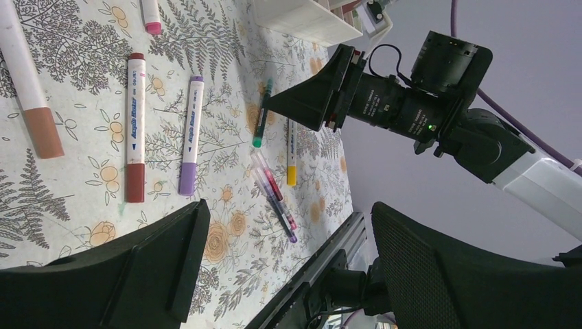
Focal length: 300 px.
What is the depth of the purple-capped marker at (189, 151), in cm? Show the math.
True span ≈ 12.1 cm
Edge pixels: (185, 195), (198, 76)
Span in the image = √((198 - 185)² + (195 - 76)²) = 120 px
Distance = focal length · true span / span in the image = 300 · 12.1 / 120 = 30.2 cm
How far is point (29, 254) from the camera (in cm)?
17.1
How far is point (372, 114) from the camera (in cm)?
35.2
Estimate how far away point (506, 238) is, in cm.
69.0
